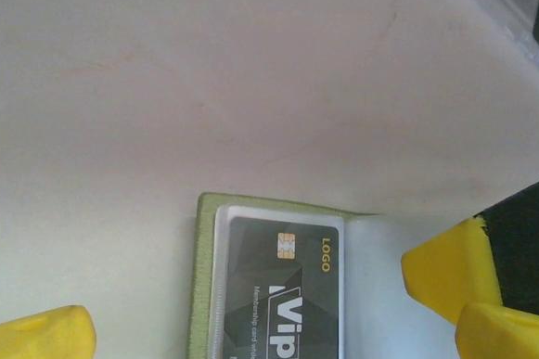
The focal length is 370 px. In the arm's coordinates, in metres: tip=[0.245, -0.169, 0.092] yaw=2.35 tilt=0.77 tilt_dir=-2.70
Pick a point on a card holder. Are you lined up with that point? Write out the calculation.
Card holder: pixel (195, 319)
Going straight down, the gripper lands at: (231, 310)
Gap right in the picture ~ -0.013 m
Gap up in the picture ~ -0.004 m
Picture right, in the arm's axes = (cos(yaw), sin(yaw)) = (cos(2.35), sin(2.35)) = (-0.703, 0.711)
Picture up, in the arm's axes = (-sin(yaw), cos(yaw)) = (-0.711, -0.703)
Move = gap right * picture right + gap up * picture up = -0.013 * (-0.703, 0.711) + (-0.004) * (-0.711, -0.703) = (0.012, -0.006) m
New position = tip + move = (0.245, -0.169) + (0.012, -0.006) = (0.257, -0.175) m
Length of the move = sqrt(0.012**2 + (-0.006)**2) = 0.013 m
Lined up (within 0.02 m)? 0.013 < 0.02, so yes
